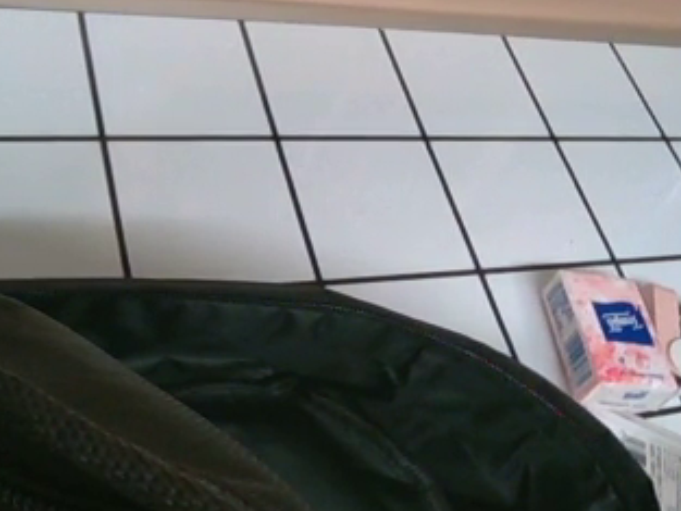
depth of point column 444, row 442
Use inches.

The depth is 13.7 inches.

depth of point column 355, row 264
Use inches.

The depth is 18.6 inches.

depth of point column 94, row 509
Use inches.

The depth is 3.1 inches.

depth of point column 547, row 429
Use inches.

The depth is 12.7 inches.

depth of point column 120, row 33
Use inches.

The depth is 20.3 inches.

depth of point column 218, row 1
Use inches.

The depth is 22.1 inches.

